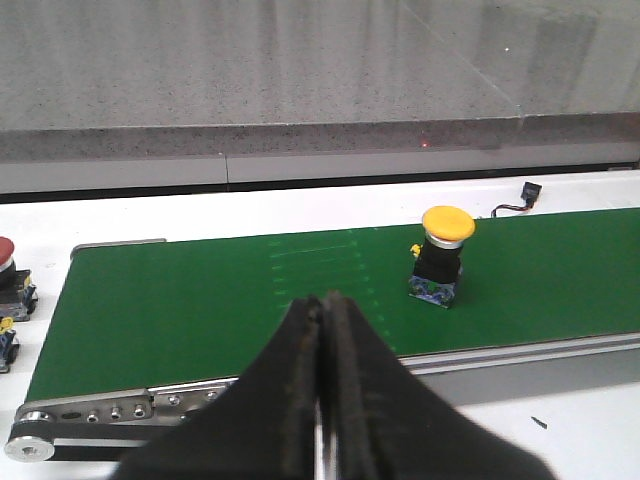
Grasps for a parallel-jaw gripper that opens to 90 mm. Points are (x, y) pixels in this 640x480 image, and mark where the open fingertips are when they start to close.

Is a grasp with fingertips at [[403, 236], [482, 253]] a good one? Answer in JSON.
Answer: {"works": true}

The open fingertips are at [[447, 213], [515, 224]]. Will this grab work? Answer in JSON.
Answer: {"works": false, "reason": "misses"}

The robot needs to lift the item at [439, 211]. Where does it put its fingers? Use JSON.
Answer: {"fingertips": [[403, 240], [480, 260]]}

